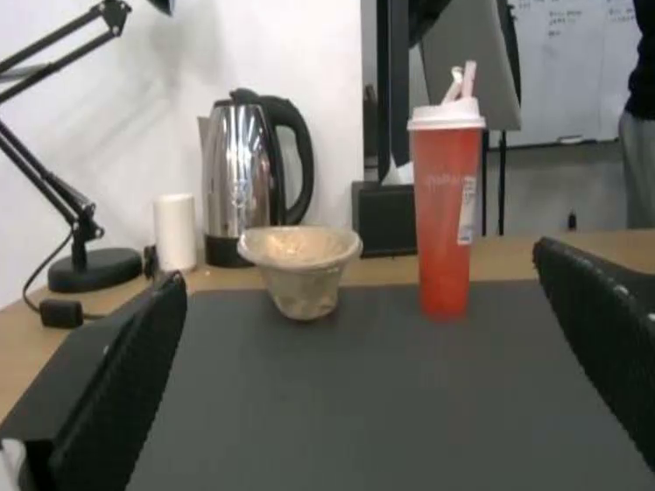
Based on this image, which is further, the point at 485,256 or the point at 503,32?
the point at 503,32

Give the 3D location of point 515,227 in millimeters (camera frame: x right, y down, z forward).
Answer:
(1375, -101, 3159)

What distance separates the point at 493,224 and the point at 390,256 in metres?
2.503

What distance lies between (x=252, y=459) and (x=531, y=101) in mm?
3027

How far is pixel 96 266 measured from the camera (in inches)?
27.05

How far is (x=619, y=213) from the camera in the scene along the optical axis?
3090 millimetres

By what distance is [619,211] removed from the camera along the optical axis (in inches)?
121.41

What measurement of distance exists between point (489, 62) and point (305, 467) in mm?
1740

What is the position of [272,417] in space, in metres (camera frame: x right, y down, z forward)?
(-0.044, 0.104, 0.345)

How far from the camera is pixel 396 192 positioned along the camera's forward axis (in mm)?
766

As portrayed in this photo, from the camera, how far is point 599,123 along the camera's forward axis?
2.850m

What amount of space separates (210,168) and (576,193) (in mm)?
3089

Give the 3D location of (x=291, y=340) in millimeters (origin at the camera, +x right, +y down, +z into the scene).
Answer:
(-41, 79, 475)

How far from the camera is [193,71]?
2.802 ft

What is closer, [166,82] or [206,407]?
[206,407]

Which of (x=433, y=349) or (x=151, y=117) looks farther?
(x=151, y=117)

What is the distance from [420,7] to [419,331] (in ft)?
2.347

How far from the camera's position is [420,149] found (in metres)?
0.491

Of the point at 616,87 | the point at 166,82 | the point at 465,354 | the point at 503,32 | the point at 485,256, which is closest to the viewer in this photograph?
the point at 465,354

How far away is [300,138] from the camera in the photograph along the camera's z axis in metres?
0.796

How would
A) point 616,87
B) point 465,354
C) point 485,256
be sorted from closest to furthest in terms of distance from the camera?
point 465,354 → point 485,256 → point 616,87

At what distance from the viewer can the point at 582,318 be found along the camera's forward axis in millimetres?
105

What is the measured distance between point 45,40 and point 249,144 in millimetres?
333
